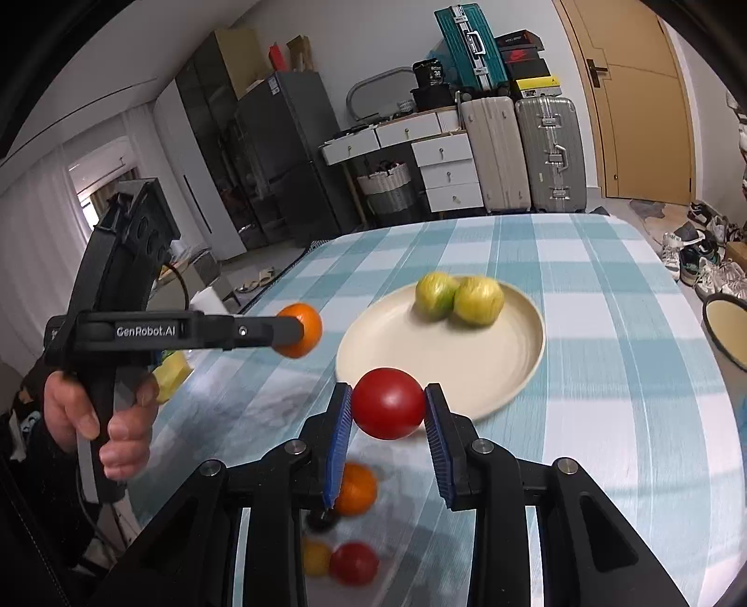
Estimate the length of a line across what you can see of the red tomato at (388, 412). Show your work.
True span ≈ 3.0 cm
Opposite edges: (388, 367), (388, 440)
Apparent span = 440 − 367 = 73 px
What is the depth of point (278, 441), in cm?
24.4
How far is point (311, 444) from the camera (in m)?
0.078
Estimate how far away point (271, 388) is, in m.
0.310
